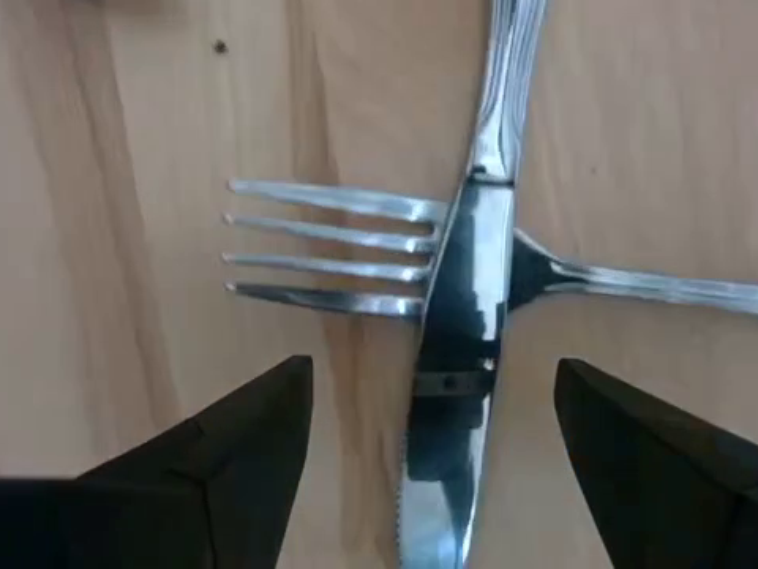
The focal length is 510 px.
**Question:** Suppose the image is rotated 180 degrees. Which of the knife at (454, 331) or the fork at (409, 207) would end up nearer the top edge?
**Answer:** the knife

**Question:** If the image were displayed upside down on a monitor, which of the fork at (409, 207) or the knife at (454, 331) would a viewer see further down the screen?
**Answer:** the fork

